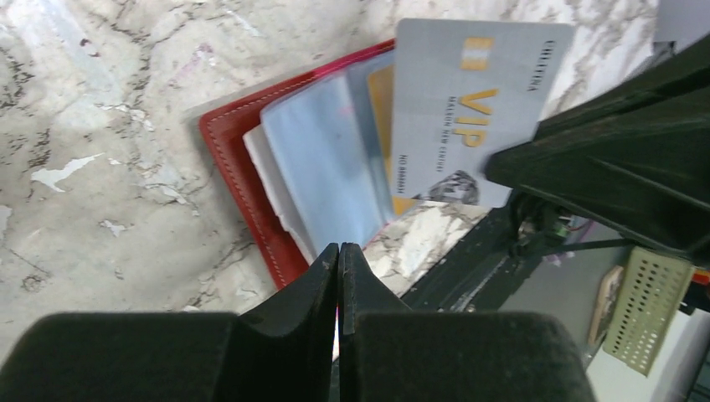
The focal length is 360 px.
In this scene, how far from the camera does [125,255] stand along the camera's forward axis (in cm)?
14.2

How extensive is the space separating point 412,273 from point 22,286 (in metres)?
0.213

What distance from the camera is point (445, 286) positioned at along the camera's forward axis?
0.994 ft

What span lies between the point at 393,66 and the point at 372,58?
0.012 meters

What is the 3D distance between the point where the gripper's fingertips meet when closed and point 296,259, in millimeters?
44

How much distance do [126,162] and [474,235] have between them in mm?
261

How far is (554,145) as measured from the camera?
0.441 feet

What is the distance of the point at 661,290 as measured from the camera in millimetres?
634

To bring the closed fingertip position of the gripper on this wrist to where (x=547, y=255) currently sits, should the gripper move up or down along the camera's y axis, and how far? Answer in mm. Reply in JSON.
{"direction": "down", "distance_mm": 39}

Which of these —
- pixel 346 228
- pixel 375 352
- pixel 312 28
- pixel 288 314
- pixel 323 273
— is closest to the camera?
pixel 375 352

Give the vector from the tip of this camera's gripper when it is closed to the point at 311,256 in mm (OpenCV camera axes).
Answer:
(-16, 7, 31)

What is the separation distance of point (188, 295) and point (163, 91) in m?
0.088

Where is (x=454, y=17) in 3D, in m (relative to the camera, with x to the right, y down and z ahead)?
(0.060, -0.117, 0.224)

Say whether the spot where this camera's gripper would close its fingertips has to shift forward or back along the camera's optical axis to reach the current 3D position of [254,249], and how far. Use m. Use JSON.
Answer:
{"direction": "forward", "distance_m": 0.029}

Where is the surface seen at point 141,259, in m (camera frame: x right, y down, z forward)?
(-0.088, 0.022, 0.146)

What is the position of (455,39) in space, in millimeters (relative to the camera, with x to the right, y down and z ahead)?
(31, -54, 116)

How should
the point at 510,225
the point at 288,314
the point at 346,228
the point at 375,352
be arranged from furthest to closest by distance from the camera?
the point at 510,225
the point at 346,228
the point at 288,314
the point at 375,352

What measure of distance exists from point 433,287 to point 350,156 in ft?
0.499

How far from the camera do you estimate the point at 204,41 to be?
0.140 metres

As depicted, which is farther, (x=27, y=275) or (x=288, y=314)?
(x=27, y=275)

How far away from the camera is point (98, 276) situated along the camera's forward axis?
0.452 feet

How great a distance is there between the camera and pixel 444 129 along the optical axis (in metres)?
0.144

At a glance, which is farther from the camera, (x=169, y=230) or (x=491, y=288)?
(x=491, y=288)

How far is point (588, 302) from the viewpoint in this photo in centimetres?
60.5

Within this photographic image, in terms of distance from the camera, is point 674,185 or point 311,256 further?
point 311,256

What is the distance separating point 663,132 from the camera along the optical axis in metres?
0.115
